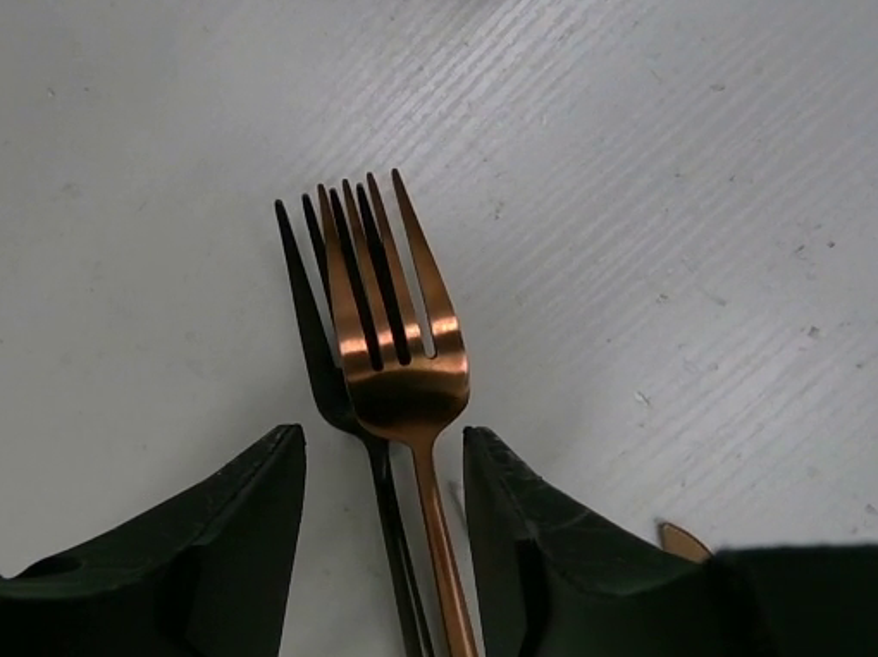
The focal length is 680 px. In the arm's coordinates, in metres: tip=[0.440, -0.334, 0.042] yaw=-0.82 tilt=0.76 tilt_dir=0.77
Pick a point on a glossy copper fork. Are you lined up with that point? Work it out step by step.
Glossy copper fork: pixel (408, 391)
Where the gripper would land if it went straight down: (378, 440)
Gap right in the picture ≈ 0.007 m
Gap up in the picture ≈ 0.012 m
Picture right, in the arm's axes = (cos(yaw), sin(yaw)) = (cos(-0.82), sin(-0.82)) = (0.682, -0.731)
Picture up, in the arm's axes = (-sin(yaw), cos(yaw)) = (0.731, 0.682)
Move = gap right · picture right + gap up · picture up = 0.007 · (0.682, -0.731) + 0.012 · (0.731, 0.682) = (0.014, 0.003) m
New position = tip + move = (0.440, -0.334) + (0.014, 0.003) = (0.454, -0.331) m
Length of the move = √(0.014² + 0.003²) = 0.014 m
Lined up (within 0.02 m)? 0.014 < 0.02, so yes
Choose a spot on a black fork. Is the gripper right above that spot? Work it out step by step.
Black fork: pixel (327, 387)
Where the gripper would land if it went straight down: (378, 440)
Gap right in the picture ≈ -0.013 m
Gap up in the picture ≈ 0.009 m
Picture right, in the arm's axes = (cos(yaw), sin(yaw)) = (cos(-0.82), sin(-0.82)) = (0.682, -0.731)
Picture up, in the arm's axes = (-sin(yaw), cos(yaw)) = (0.731, 0.682)
Move = gap right · picture right + gap up · picture up = -0.013 · (0.682, -0.731) + 0.009 · (0.731, 0.682) = (-0.002, 0.016) m
New position = tip + move = (0.440, -0.334) + (-0.002, 0.016) = (0.438, -0.318) m
Length of the move = √((-0.002)² + 0.016²) = 0.016 m
Lined up (within 0.02 m)? 0.016 < 0.02, so yes
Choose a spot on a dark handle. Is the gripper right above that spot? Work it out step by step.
Dark handle: pixel (412, 620)
Where the gripper would land if it went straight down: (378, 440)
Gap right in the picture ≈ 0.007 m
Gap up in the picture ≈ -0.053 m
Picture right, in the arm's axes = (cos(yaw), sin(yaw)) = (cos(-0.82), sin(-0.82)) = (0.682, -0.731)
Picture up, in the arm's axes = (-sin(yaw), cos(yaw)) = (0.731, 0.682)
Move = gap right · picture right + gap up · picture up = 0.007 · (0.682, -0.731) + (-0.053) · (0.731, 0.682) = (-0.034, -0.041) m
New position = tip + move = (0.440, -0.334) + (-0.034, -0.041) = (0.406, -0.375) m
Length of the move = √((-0.034)² + (-0.041)²) = 0.053 m
Lined up (within 0.02 m)? 0.053 ≥ 0.02, so no
